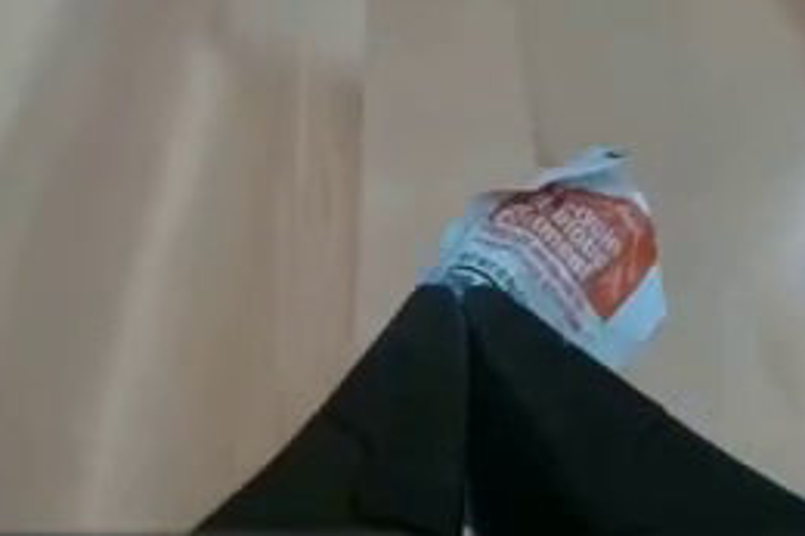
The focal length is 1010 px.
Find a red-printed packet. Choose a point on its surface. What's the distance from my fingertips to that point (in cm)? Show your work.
Where the fingertips would meet: at (465, 339), depth ≈ 11.0 cm
Red-printed packet: at (546, 243), depth ≈ 12.3 cm
Forward = object depth − fingertip depth = 12.3 − 11.0 = 1.3 cm
Right of the fingertips ≈ 1.1 cm
Down from the fingertips ≈ -0.9 cm
Distance = √(forward² + right² + down²) = √(1.3² + 1.1² + (-0.9)²) = 1.9 cm
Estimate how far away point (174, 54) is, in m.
0.258
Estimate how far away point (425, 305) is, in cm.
10.0
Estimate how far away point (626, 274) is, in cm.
12.6
